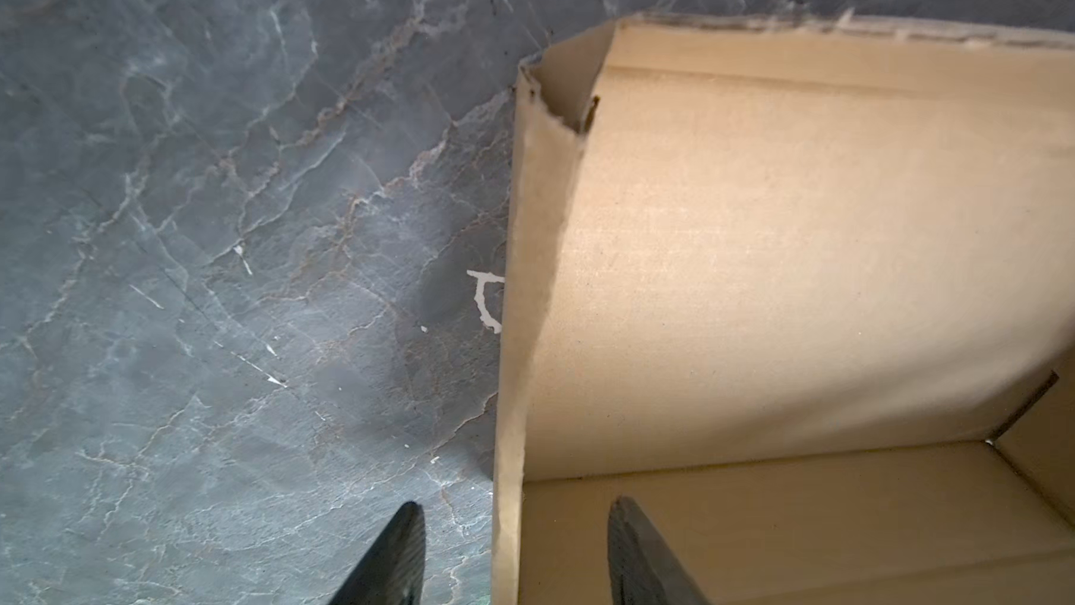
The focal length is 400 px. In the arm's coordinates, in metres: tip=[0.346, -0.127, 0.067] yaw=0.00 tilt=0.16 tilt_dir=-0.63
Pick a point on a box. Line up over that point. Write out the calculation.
Box: pixel (797, 306)
Spot straight below the gripper: (510, 503)
Gap right in the picture ≈ 0.115 m
Gap up in the picture ≈ 0.010 m
Picture right, in the arm's axes = (cos(yaw), sin(yaw)) = (cos(0.00), sin(0.00)) = (1.000, 0.000)
Picture up, in the arm's axes = (-sin(yaw), cos(yaw)) = (0.000, 1.000)
Move = gap right × picture right + gap up × picture up = 0.115 × (1.000, 0.000) + 0.010 × (0.000, 1.000) = (0.115, 0.010) m
Target = tip + move = (0.346, -0.127) + (0.115, 0.010) = (0.461, -0.117) m
Length of the move = √(0.115² + 0.010²) = 0.115 m
Lined up to begin with (within 0.02 m)? 0.115 ≥ 0.02, so no
